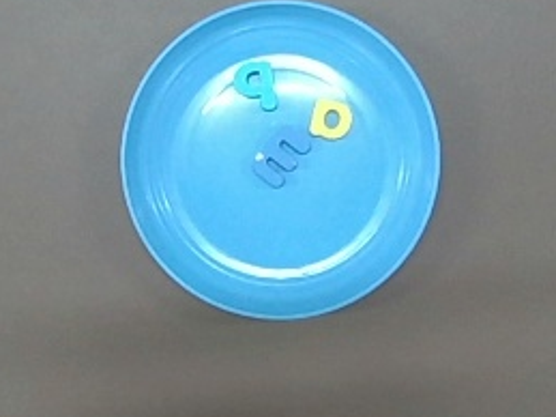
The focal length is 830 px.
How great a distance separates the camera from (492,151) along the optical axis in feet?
1.787

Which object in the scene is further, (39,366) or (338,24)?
(39,366)

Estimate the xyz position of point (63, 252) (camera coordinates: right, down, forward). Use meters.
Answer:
(-0.142, 0.029, 0.546)

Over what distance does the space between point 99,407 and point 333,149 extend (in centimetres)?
23.4

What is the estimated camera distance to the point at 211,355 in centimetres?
55.4

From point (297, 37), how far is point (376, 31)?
52 mm

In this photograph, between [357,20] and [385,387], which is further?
[385,387]

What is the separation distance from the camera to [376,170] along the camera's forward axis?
53.8cm

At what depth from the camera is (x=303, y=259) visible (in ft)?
1.775

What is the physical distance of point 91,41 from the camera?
53.3cm

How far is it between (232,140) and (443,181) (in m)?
0.139

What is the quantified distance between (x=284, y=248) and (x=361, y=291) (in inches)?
2.25

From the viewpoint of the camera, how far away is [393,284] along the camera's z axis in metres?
0.552

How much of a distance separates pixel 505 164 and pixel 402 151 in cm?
7.1

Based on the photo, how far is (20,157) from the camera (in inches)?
21.23

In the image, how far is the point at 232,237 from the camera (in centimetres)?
54.0

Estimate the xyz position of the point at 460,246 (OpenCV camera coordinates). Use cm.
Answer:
(12.0, 2.5, 55.0)

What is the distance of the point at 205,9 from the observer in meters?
0.532

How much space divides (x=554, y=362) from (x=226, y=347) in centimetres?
22.1

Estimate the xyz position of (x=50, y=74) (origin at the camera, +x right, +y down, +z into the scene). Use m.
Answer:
(-0.146, -0.086, 0.534)
